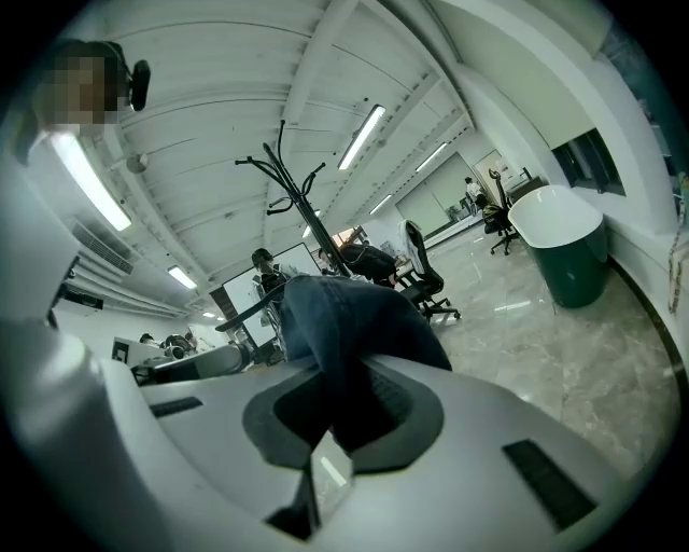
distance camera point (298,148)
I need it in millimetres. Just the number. 2127
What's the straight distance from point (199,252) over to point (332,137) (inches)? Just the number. 136.8
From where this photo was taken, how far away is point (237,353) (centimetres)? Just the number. 14.3
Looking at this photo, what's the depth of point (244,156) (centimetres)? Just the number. 172.3
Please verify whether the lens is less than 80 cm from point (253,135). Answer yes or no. No.
